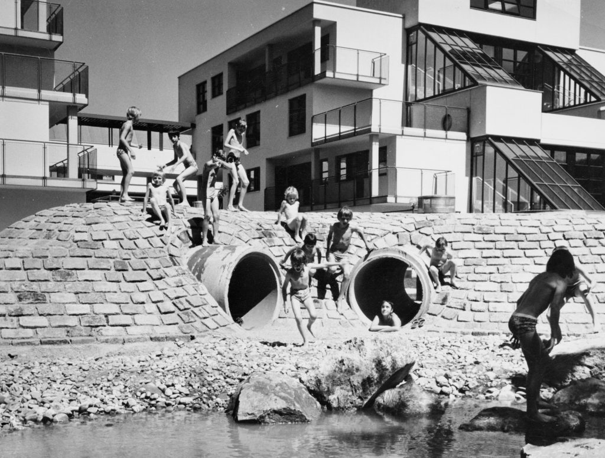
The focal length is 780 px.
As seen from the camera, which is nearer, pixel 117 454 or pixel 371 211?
pixel 117 454

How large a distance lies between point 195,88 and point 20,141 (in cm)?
1787

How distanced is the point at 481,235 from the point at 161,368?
10.7m

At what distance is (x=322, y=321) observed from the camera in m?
18.9

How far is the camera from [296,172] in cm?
3572

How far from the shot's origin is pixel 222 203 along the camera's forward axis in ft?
120

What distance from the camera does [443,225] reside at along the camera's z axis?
21.7 m

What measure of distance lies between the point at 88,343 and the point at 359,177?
17607 mm

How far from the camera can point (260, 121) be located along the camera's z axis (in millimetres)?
37188

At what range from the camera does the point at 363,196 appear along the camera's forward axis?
30766mm

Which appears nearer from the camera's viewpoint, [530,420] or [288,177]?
[530,420]

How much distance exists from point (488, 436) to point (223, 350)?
5.99 meters

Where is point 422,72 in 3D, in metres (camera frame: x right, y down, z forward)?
(5.19, -6.75, 33.66)

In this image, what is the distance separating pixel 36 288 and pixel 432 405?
8.36 meters

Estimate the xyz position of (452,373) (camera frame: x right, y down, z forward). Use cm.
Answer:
(283, 273, 1468)

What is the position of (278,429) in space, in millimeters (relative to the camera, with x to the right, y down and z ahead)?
(-351, 2952, 11438)

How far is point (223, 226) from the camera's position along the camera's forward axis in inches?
777

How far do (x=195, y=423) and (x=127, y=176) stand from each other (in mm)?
9511

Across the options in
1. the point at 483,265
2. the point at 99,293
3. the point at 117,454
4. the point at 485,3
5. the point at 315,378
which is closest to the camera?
the point at 117,454

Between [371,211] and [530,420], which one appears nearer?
[530,420]

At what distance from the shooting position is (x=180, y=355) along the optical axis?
1468 cm

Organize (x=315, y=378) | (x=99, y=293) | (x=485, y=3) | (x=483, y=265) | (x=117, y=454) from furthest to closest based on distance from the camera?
(x=485, y=3) → (x=483, y=265) → (x=99, y=293) → (x=315, y=378) → (x=117, y=454)

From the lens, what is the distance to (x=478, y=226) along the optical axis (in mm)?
21484
